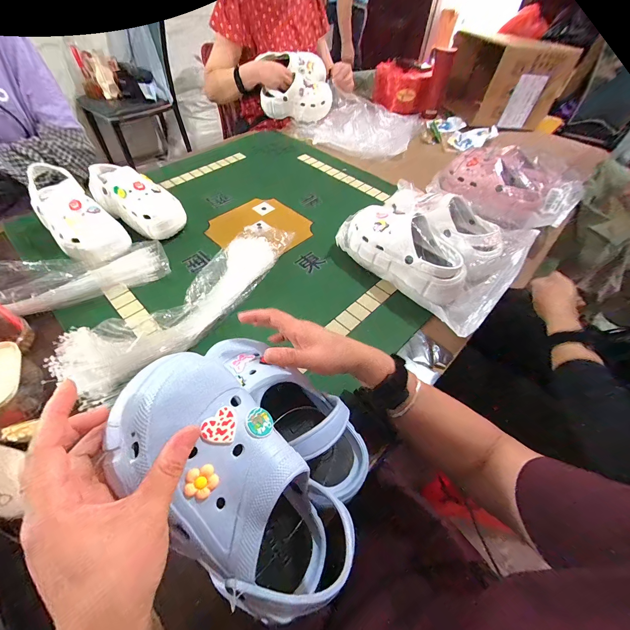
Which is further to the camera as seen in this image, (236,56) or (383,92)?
(383,92)

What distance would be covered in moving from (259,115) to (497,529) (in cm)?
140.4

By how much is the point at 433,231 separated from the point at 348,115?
0.746m

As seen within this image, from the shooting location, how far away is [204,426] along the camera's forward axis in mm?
218

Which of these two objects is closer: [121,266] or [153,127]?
[121,266]

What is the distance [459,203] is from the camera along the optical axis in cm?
54.2

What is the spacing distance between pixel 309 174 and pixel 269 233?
340mm

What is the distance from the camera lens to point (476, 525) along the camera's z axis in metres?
0.346

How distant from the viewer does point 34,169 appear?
0.588 m

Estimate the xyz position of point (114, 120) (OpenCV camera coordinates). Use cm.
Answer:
(-122.9, -119.5, 173.9)

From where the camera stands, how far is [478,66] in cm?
107.4

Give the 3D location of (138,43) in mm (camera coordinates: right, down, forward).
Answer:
(-1089, -1675, 1748)

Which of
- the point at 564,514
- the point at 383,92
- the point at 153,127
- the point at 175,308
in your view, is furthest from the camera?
the point at 153,127

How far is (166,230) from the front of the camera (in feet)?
2.073

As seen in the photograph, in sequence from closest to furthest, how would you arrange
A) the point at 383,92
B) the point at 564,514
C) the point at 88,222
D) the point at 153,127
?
the point at 564,514 < the point at 88,222 < the point at 383,92 < the point at 153,127

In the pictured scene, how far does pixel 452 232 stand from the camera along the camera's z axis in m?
0.547

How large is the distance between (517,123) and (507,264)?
900mm

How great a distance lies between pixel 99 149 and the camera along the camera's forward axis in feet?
6.789

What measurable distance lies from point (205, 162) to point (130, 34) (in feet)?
5.604

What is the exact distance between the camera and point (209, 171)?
0.855 metres

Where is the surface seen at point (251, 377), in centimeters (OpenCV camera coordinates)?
(-7.8, 7.7, 34.7)

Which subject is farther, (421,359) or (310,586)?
(421,359)

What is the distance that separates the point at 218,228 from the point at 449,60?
1.060 m
